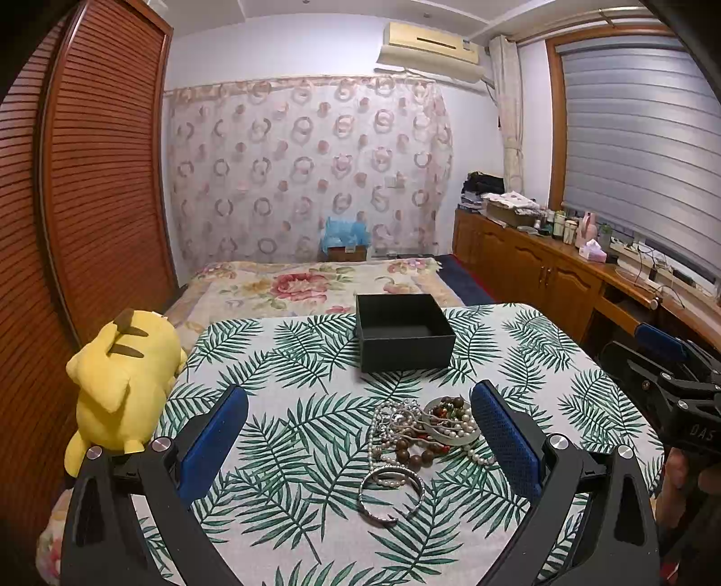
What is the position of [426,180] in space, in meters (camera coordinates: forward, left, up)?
(2.077, -0.550, 1.038)

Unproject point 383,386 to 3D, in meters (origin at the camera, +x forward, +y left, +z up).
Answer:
(0.350, -0.031, -0.103)

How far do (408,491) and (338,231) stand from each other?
2083 millimetres

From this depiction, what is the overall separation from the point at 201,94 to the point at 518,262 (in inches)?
104.10

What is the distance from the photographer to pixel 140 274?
86.5cm

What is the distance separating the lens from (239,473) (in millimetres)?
225

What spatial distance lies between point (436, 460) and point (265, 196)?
6.971 feet

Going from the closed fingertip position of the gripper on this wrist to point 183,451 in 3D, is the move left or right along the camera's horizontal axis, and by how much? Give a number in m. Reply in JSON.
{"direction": "left", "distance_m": 0.053}

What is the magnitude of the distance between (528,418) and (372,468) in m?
0.211

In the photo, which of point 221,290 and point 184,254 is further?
point 184,254

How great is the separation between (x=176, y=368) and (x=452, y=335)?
0.666 metres

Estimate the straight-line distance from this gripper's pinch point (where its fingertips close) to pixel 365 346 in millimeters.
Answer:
219

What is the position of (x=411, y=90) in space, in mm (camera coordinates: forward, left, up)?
(1712, -415, 1745)

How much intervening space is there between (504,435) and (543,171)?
90.67 inches

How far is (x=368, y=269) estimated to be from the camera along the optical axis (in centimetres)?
146.6

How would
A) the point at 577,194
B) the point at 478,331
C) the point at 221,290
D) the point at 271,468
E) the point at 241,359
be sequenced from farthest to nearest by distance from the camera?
the point at 577,194, the point at 221,290, the point at 478,331, the point at 241,359, the point at 271,468

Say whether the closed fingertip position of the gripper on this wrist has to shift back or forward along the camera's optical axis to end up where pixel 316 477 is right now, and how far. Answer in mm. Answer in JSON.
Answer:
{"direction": "forward", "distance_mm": 102}

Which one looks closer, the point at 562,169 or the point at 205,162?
the point at 562,169

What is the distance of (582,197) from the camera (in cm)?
135.2

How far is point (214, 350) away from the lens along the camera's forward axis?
0.401 m

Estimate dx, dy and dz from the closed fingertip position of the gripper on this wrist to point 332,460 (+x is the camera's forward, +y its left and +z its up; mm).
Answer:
(121, 28, -122)

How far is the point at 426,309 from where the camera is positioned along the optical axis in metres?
0.465

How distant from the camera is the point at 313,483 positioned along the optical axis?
8.88 inches

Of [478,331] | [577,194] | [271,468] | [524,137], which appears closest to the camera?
[271,468]

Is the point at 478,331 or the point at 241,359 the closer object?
the point at 241,359

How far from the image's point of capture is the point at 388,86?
1.682 m

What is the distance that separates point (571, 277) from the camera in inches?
45.50
